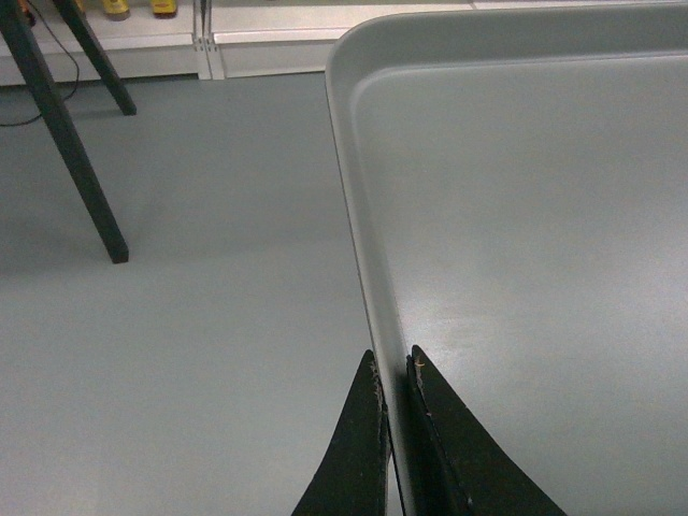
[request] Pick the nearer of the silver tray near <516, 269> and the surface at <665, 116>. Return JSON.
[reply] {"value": "silver tray near <516, 269>"}
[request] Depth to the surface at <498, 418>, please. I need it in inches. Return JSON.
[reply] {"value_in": 3.8}
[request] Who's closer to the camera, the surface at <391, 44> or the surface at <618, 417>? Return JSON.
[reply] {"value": "surface at <618, 417>"}
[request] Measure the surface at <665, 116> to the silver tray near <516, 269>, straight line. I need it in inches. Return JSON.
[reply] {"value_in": 3.9}
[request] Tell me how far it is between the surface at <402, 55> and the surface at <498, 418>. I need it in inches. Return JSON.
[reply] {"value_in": 5.0}
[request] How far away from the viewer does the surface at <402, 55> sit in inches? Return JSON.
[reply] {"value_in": 6.2}
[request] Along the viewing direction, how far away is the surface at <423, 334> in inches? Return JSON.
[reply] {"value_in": 4.2}
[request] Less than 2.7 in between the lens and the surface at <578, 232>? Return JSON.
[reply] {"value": false}
